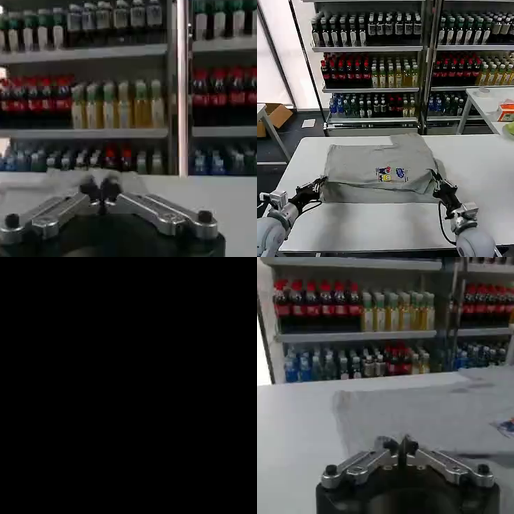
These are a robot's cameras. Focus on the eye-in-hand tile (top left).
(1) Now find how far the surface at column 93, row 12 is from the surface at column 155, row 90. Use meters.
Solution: roughly 0.447 m
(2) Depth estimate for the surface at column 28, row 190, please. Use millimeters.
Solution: roughly 514 mm
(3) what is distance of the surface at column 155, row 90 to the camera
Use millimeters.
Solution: roughly 1302 mm
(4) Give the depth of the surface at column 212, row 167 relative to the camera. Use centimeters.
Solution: roughly 133.3 cm
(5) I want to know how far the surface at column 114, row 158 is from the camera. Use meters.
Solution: roughly 1.351 m
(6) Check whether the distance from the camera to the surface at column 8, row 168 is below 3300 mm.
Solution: yes
